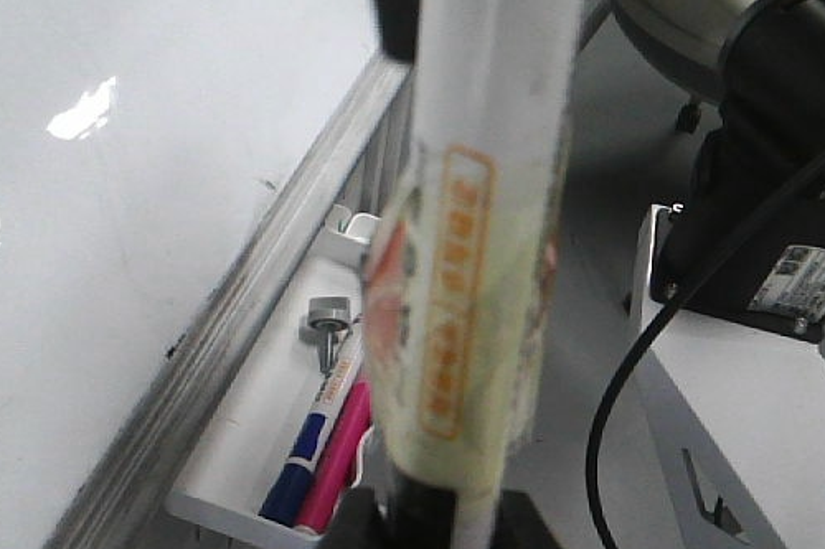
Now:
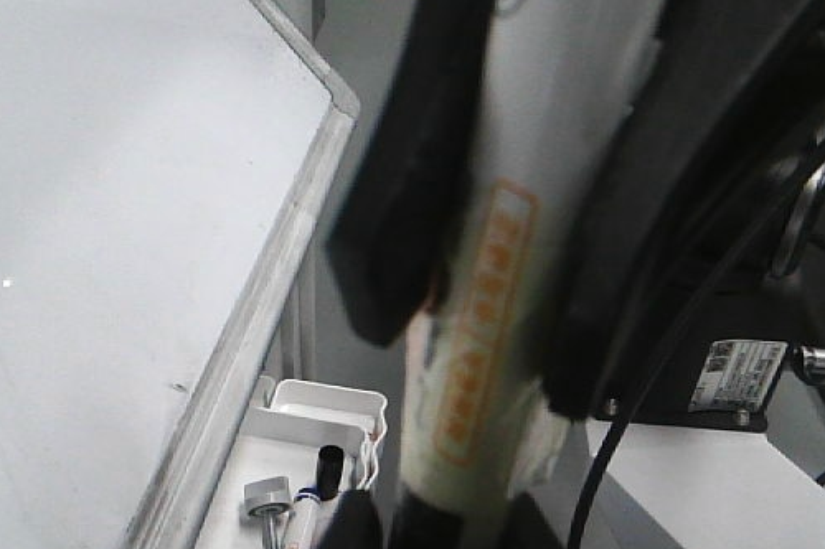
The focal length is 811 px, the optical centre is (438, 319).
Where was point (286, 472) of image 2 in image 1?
[349, 294]
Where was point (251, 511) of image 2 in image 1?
[312, 323]
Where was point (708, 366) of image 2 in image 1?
[778, 269]
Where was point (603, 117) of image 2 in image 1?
moved
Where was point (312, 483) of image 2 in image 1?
hidden
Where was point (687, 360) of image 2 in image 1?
[757, 256]
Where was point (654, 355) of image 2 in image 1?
[726, 244]
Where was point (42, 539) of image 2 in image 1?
[136, 287]
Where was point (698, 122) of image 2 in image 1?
moved
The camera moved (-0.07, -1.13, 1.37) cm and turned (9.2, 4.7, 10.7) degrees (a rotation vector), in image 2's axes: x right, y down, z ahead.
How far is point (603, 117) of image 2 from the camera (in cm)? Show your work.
Match in image 1: it moved, so can't triangulate
Depth ≈ 7.8 cm
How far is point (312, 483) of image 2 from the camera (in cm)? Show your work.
Match in image 1: hidden, so can't triangulate
Depth ≈ 47.5 cm
